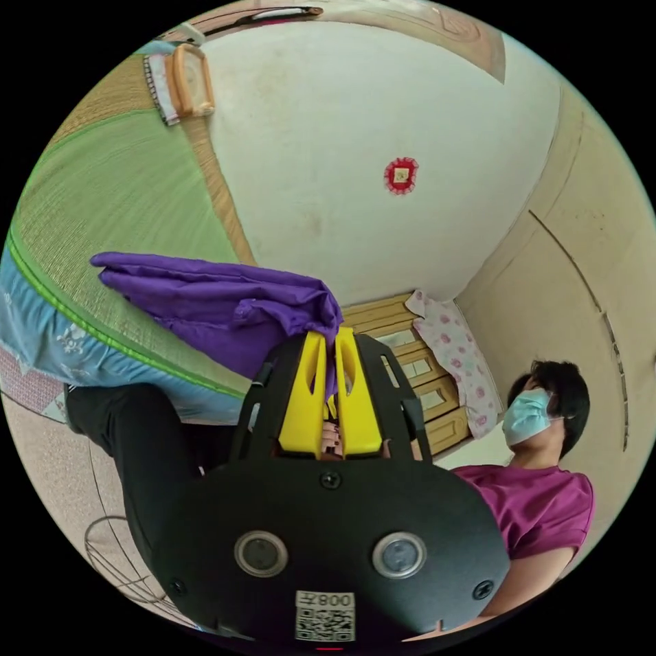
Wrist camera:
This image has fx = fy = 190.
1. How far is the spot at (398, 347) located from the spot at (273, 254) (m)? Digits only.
2.06
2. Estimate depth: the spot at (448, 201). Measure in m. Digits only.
1.59
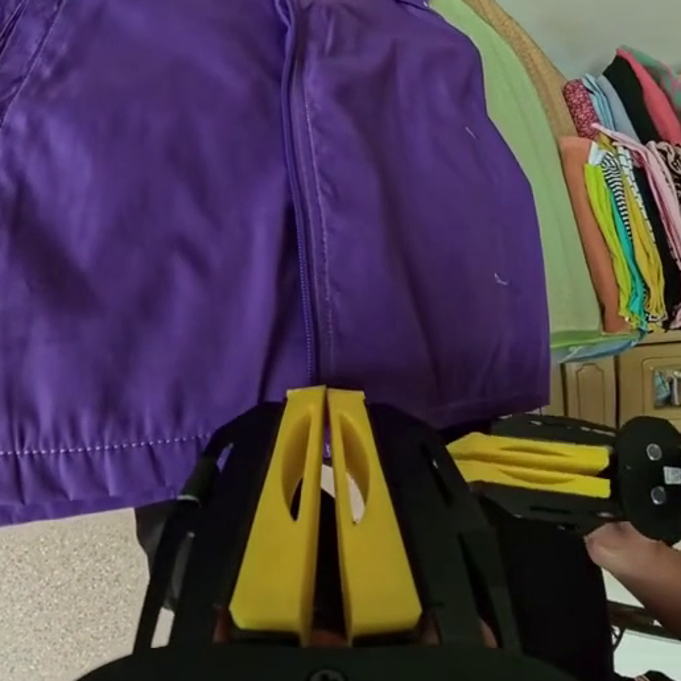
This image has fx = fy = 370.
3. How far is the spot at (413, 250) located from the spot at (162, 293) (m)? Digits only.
0.22
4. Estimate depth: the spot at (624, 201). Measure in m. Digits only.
0.79
